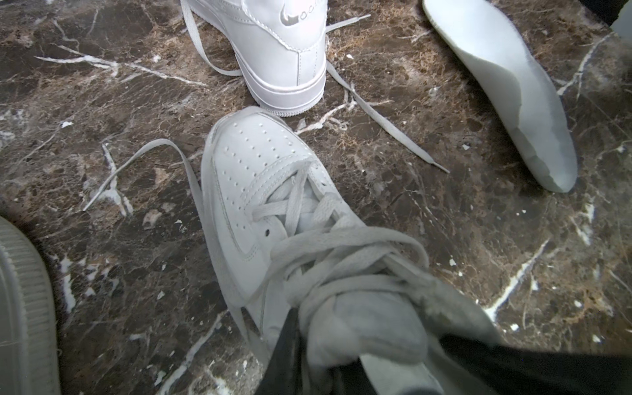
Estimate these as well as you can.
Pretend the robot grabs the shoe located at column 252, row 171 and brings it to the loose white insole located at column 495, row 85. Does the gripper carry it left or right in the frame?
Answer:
right
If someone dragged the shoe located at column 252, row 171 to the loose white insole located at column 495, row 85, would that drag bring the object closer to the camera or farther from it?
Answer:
farther
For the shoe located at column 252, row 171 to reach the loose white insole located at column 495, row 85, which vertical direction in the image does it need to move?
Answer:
up
